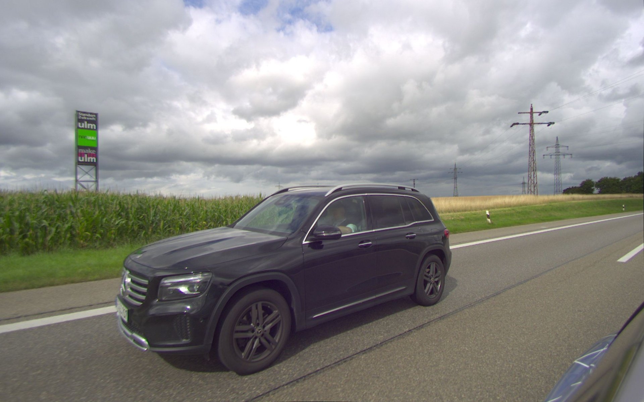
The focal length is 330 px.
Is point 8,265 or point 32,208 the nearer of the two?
point 8,265

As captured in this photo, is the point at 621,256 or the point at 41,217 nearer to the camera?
the point at 621,256

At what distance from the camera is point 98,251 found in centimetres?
942

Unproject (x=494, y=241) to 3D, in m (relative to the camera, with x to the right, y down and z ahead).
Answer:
(6.23, 1.50, 11.71)

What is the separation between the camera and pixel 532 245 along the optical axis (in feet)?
35.4

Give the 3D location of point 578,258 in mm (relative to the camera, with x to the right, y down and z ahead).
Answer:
(6585, 1480, 8398)

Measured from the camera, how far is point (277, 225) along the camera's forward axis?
4.79m

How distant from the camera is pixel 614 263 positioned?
301 inches

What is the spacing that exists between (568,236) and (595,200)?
48.1 metres

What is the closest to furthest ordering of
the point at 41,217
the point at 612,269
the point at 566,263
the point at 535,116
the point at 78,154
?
the point at 612,269 < the point at 566,263 < the point at 41,217 < the point at 535,116 < the point at 78,154

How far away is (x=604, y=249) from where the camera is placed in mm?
10141

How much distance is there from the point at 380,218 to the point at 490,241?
8.77 metres

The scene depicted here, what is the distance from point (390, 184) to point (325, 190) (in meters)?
1.07

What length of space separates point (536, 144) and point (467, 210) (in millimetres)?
34711

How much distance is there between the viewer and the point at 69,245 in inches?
381

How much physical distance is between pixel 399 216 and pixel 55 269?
21.7 ft

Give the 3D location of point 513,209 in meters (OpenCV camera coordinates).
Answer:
(17.14, 1.01, 29.12)

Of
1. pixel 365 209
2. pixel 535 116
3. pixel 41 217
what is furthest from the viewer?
pixel 535 116

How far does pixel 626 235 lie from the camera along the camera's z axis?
1364 cm

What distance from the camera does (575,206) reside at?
40003mm

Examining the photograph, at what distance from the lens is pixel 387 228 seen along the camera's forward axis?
13.4 feet

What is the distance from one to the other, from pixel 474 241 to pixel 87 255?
11765 millimetres

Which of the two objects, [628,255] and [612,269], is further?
[628,255]
